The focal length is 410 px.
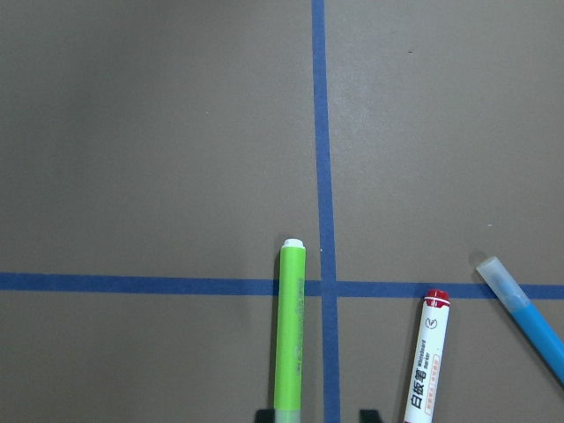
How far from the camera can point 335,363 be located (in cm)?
25.1

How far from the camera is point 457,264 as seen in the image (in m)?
0.279

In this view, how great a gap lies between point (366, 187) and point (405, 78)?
99mm

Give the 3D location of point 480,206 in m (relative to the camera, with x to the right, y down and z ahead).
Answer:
(0.143, -0.003, 0.294)

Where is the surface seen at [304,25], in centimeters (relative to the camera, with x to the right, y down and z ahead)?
(1.7, -14.4, 31.8)

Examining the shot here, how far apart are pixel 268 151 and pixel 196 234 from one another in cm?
7.6

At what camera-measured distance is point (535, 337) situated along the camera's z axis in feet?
0.861

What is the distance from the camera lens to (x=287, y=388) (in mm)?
232

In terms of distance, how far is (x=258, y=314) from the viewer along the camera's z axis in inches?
9.94

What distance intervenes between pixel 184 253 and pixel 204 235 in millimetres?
17

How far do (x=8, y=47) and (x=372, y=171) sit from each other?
0.880 ft

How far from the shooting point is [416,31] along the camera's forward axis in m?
0.331

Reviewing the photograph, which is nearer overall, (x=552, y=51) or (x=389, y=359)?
(x=389, y=359)

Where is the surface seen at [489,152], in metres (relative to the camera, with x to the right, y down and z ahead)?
(0.157, -0.044, 0.308)

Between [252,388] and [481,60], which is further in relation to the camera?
[481,60]

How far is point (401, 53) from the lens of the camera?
12.69 inches

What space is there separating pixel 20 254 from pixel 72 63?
0.136 metres

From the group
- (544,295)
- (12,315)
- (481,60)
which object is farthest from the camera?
(481,60)

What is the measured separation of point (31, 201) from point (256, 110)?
0.517 feet

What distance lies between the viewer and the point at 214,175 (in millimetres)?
274

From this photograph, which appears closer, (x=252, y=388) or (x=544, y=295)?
(x=252, y=388)

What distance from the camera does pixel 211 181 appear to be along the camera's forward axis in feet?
0.893

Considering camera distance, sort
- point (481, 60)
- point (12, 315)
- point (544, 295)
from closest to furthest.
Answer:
point (12, 315)
point (544, 295)
point (481, 60)
